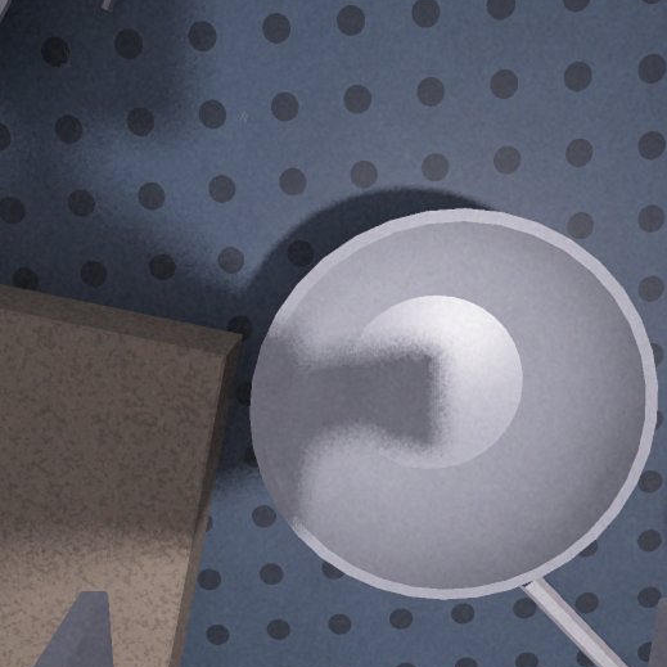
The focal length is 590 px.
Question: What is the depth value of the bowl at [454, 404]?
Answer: 18.2 cm.

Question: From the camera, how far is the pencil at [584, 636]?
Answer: 19.4 cm.

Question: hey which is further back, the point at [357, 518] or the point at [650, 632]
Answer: The point at [650, 632].

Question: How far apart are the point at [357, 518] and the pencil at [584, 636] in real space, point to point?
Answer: 9.1 cm.

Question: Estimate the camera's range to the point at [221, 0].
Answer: 16.4 cm.

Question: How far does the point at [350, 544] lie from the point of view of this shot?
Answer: 16.5 cm.

